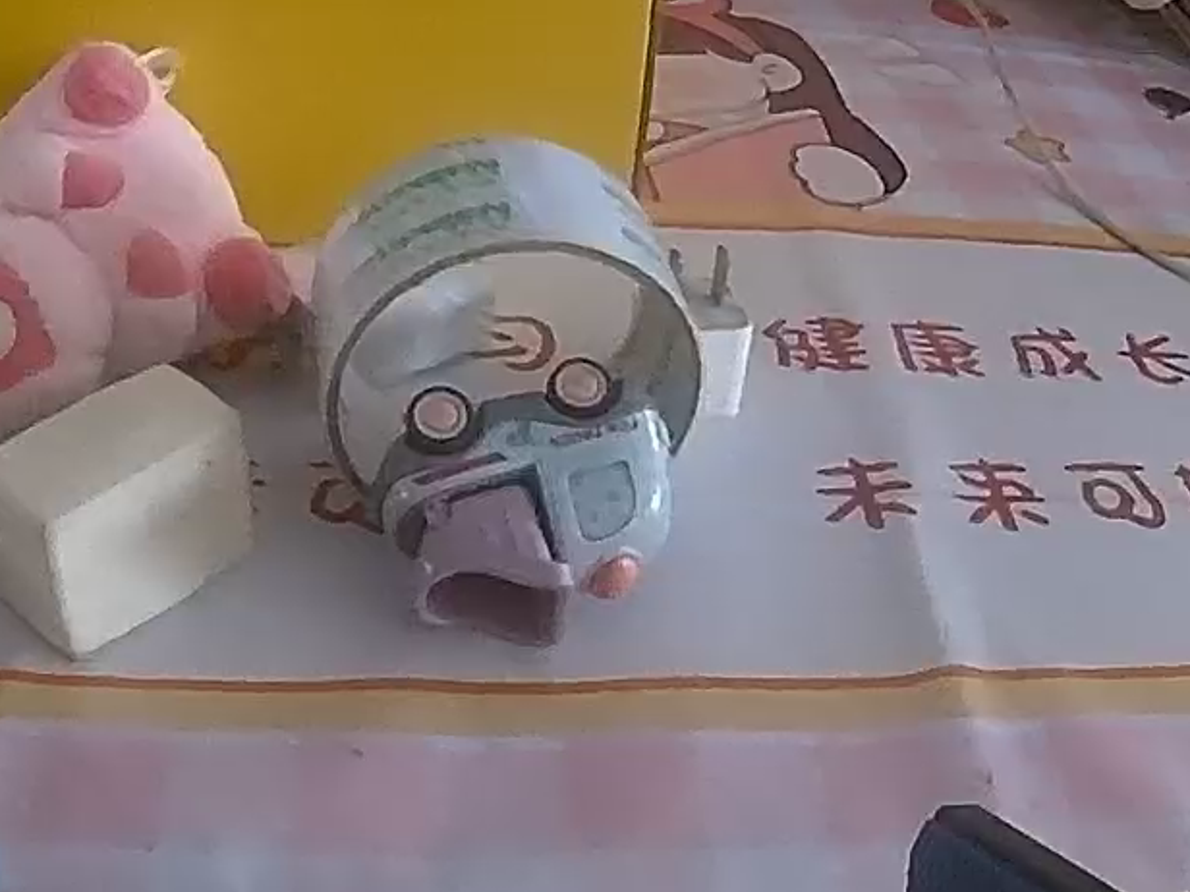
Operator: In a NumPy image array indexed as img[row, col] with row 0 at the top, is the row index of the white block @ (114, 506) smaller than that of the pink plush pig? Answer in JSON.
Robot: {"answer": "no"}
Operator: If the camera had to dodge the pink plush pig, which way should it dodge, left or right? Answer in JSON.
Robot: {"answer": "right"}
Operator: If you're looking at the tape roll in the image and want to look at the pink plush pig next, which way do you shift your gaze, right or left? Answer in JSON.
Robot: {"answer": "left"}
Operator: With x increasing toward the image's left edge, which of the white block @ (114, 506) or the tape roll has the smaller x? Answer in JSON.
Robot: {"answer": "the tape roll"}
